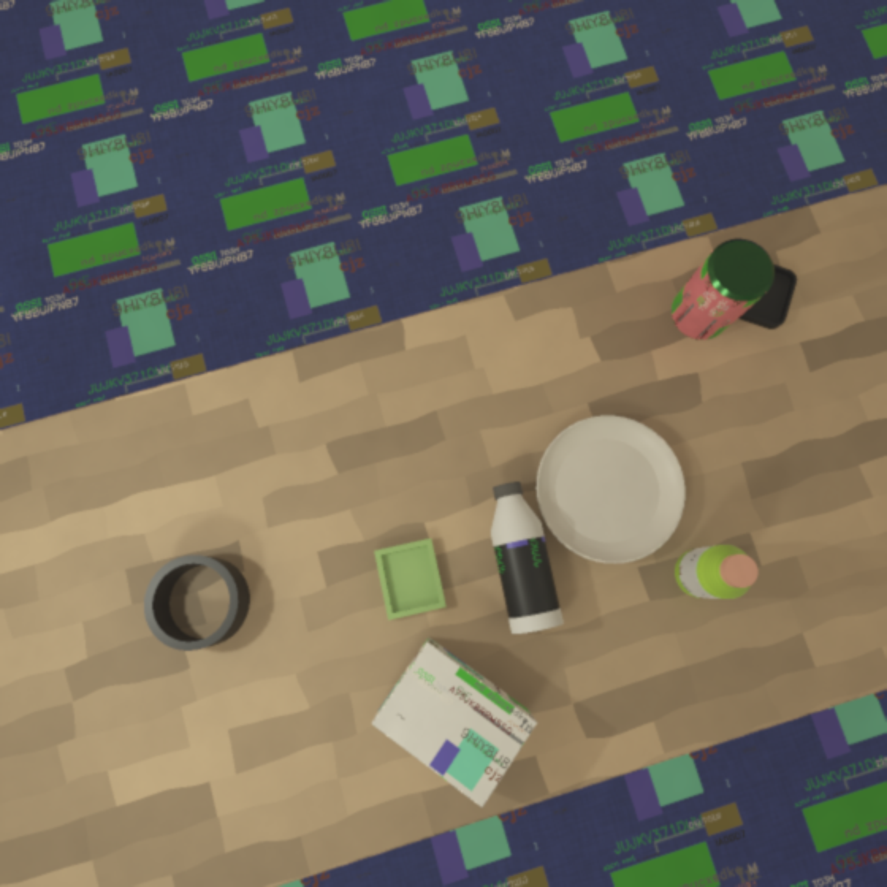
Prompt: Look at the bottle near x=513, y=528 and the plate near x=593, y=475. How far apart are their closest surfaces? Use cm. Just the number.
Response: 0.6

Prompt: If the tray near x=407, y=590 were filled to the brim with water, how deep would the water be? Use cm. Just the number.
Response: 0.9

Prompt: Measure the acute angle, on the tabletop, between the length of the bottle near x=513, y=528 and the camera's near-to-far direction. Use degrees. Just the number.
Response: 13

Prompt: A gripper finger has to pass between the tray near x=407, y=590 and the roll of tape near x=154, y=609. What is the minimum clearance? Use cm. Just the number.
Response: 13.8

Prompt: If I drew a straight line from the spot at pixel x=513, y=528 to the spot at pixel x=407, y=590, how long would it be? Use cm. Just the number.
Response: 13.2

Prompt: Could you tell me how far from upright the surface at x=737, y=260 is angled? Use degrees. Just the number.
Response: 90

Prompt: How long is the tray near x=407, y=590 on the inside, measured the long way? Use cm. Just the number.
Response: 6.1

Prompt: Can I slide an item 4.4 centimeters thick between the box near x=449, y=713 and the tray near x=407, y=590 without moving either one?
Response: No.

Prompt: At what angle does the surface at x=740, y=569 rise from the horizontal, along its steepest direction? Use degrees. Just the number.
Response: 0

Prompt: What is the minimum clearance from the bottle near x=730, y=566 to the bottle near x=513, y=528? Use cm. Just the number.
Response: 13.2

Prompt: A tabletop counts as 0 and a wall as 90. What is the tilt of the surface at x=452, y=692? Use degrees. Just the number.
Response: 0

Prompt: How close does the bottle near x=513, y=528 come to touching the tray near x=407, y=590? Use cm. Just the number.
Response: 6.1

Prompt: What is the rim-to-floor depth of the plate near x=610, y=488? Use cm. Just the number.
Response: 1.6

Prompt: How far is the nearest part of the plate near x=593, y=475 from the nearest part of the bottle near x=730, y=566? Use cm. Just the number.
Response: 2.5

